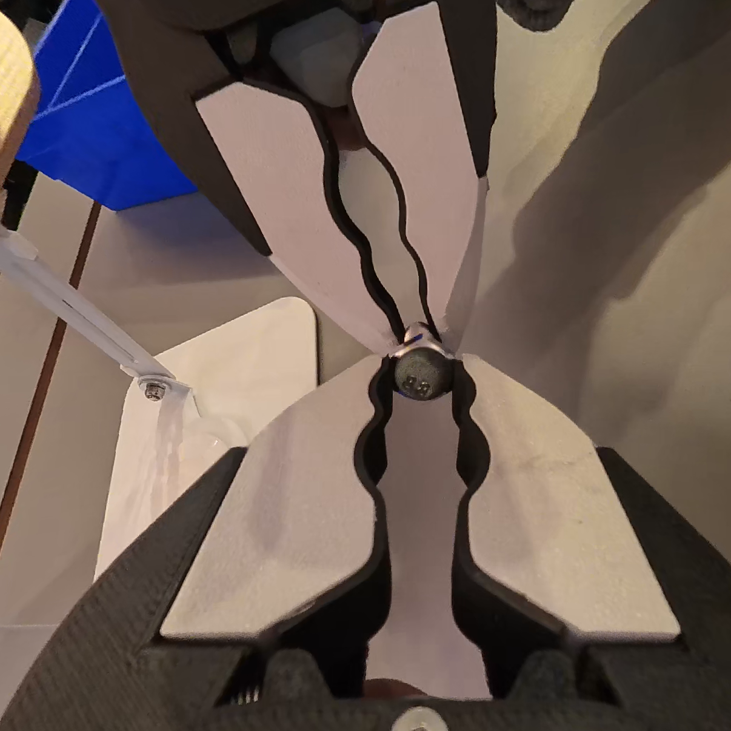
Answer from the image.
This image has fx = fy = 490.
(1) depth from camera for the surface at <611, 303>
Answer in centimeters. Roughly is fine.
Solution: In this image, the depth of the surface at <611, 303> is roughly 21 centimetres.
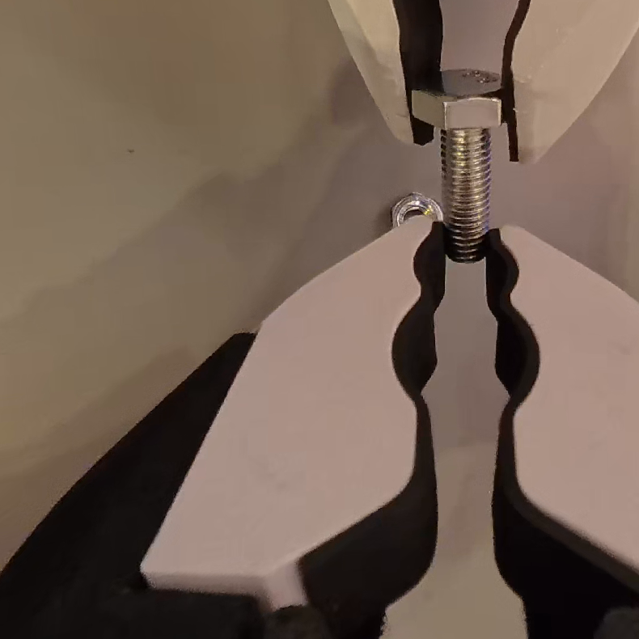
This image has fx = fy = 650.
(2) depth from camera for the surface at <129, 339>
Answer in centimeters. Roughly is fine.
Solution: In this image, the depth of the surface at <129, 339> is roughly 21 centimetres.
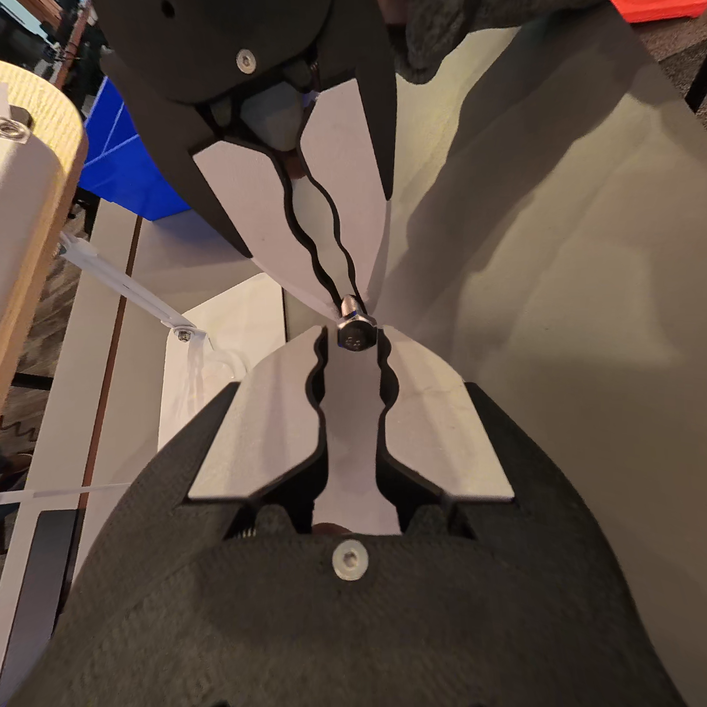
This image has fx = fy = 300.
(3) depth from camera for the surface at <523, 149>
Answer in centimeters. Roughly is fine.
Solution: In this image, the depth of the surface at <523, 149> is roughly 21 centimetres.
